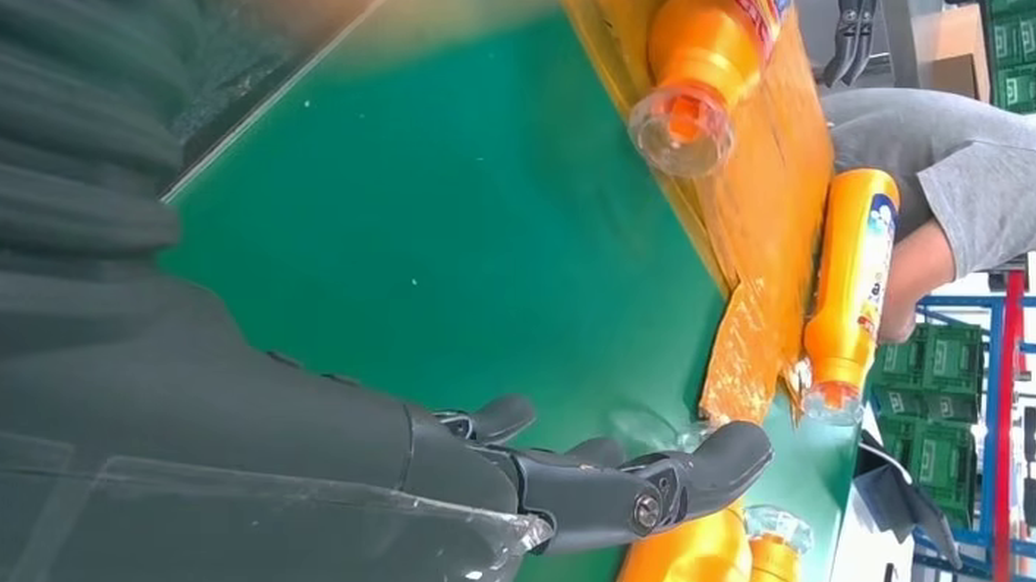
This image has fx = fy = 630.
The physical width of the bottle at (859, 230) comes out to 6.4 centimetres.
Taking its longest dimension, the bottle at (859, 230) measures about 28.3 centimetres.
